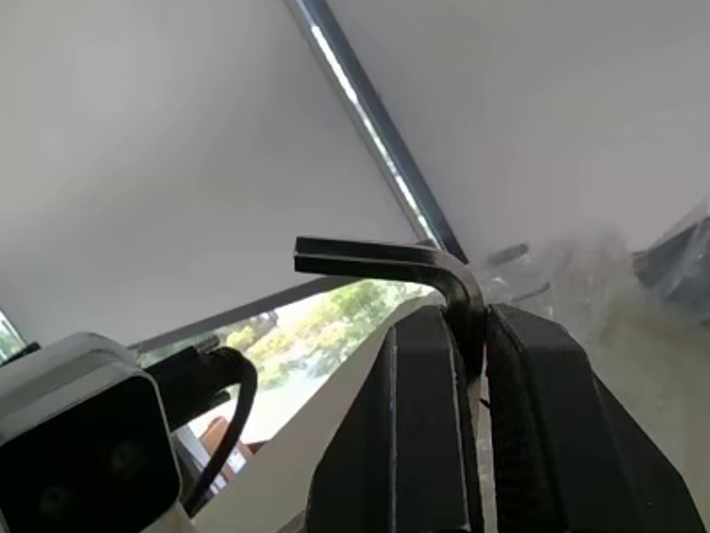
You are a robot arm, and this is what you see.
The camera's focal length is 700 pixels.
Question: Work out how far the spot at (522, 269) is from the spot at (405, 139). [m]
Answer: 0.45 m.

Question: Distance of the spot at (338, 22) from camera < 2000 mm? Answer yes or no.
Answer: Yes.

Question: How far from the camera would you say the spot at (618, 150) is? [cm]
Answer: 87 cm.

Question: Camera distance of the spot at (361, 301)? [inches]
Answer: 46 in.

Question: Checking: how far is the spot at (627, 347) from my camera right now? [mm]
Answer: 522 mm.

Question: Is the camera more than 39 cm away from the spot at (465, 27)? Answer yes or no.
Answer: Yes.

